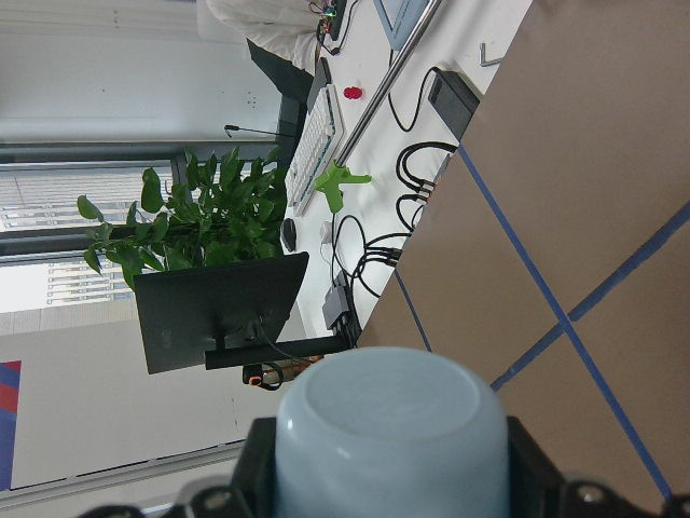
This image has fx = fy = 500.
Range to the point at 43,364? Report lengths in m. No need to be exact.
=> 2.32 m
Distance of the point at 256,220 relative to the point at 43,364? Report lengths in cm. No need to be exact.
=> 130 cm
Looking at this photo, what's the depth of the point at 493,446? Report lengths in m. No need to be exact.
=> 0.11 m
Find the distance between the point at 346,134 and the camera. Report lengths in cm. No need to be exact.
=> 108 cm
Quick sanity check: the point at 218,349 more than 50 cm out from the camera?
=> yes
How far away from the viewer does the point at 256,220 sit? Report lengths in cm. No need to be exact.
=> 296 cm
